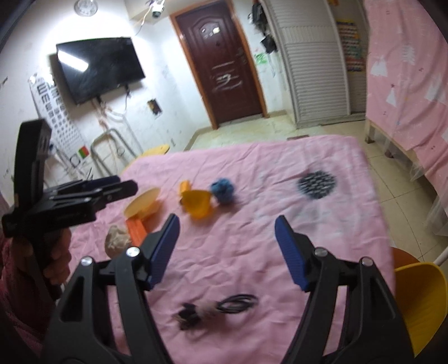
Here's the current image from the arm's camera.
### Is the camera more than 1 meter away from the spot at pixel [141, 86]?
yes

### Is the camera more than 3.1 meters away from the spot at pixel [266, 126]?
no

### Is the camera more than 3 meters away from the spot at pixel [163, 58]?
no

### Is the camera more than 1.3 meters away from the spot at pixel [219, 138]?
yes

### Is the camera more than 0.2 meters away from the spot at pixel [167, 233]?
no

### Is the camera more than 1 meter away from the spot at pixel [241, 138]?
yes

